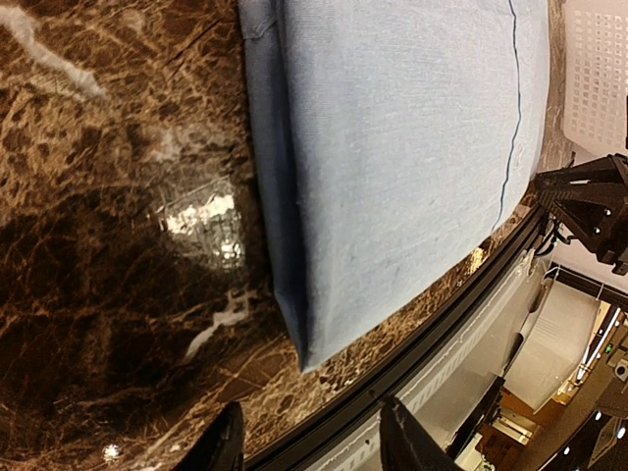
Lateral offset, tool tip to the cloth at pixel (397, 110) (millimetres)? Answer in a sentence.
Lining my fingers up with the cloth at pixel (397, 110) takes a sideways move of 29 millimetres right.
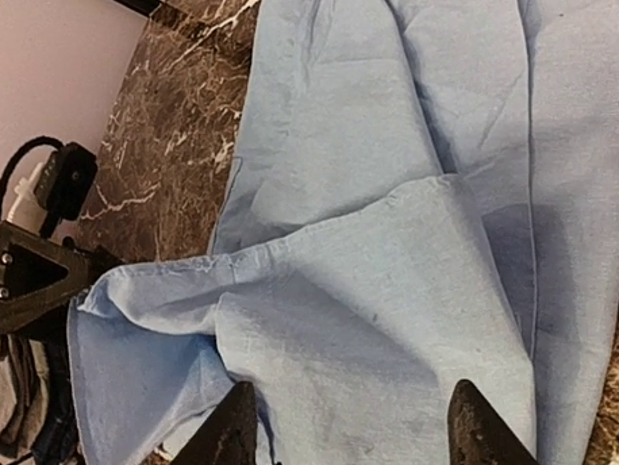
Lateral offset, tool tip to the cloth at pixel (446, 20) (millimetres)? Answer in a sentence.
Lining my fingers up with the cloth at pixel (446, 20) takes a sideways move of 49 millimetres right.
